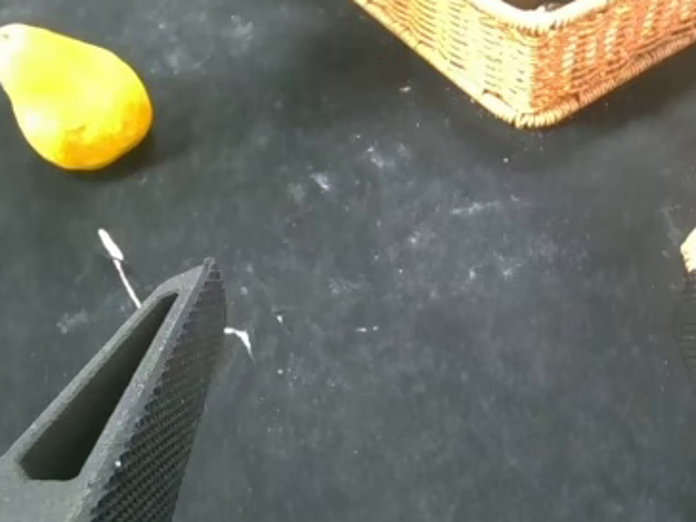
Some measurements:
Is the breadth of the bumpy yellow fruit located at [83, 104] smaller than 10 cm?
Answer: Yes
